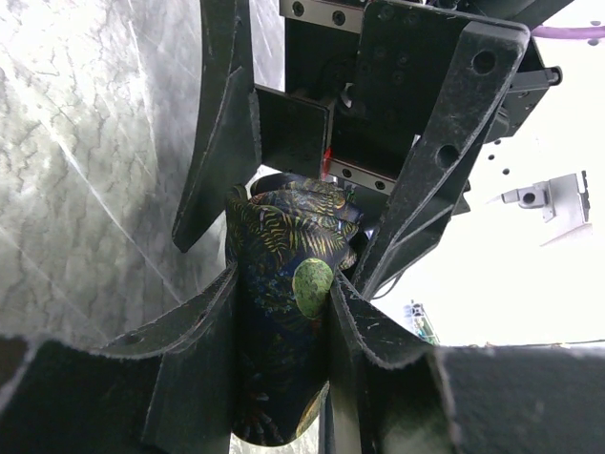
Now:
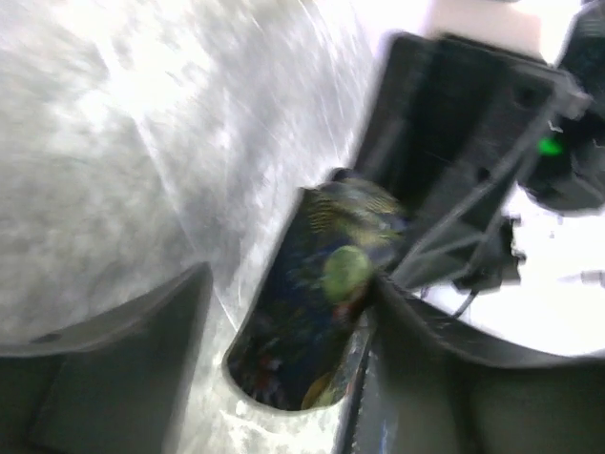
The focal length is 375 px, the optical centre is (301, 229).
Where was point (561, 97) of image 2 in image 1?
moved
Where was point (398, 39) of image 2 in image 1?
moved
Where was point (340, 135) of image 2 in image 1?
[270, 78]
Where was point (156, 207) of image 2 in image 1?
[62, 194]
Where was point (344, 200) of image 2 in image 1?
moved
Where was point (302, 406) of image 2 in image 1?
moved
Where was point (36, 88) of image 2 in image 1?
out of view
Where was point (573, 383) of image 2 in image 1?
on the gripper
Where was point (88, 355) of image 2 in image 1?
on the gripper
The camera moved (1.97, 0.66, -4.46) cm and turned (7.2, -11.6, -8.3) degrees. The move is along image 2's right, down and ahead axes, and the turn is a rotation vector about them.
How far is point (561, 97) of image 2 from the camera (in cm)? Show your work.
In image 1: it moved, so can't triangulate
Depth by eye ≈ 14.0 cm
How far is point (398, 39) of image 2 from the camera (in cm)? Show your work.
In image 1: it moved, so can't triangulate
Depth by eye ≈ 16.8 cm
